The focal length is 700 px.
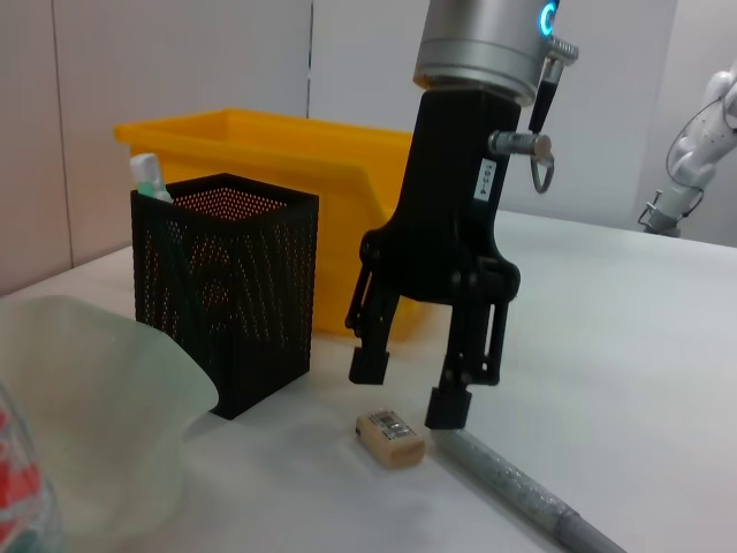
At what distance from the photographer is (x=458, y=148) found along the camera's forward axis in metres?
0.28

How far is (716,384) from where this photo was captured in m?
0.45

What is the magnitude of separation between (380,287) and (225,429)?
11.7cm

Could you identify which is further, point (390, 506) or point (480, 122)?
point (390, 506)

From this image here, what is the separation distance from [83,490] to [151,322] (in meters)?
0.10

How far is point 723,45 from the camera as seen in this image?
2212 millimetres

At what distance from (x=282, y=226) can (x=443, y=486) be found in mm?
150

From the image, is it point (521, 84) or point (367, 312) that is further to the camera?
point (367, 312)

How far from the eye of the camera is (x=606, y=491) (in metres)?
0.33

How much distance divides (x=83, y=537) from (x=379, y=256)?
0.16 meters

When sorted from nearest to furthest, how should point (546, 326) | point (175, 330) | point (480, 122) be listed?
1. point (480, 122)
2. point (175, 330)
3. point (546, 326)

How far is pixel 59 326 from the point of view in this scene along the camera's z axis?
0.35 meters

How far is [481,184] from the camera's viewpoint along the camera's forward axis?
0.28m

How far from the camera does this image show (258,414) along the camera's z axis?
0.37m

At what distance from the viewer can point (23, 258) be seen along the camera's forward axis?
1.681ft

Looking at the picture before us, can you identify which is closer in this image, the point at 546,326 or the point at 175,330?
the point at 175,330

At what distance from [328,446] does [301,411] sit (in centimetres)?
3.4

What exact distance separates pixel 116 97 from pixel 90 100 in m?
0.03

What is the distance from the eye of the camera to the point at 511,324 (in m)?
0.51

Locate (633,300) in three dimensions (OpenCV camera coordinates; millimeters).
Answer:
(220, 17, 571)

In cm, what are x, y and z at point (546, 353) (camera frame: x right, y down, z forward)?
(12.3, 4.9, 46.8)

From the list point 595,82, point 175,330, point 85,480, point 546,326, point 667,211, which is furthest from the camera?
point 667,211

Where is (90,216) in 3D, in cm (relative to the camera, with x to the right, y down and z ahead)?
(-21.7, -5.1, 56.6)
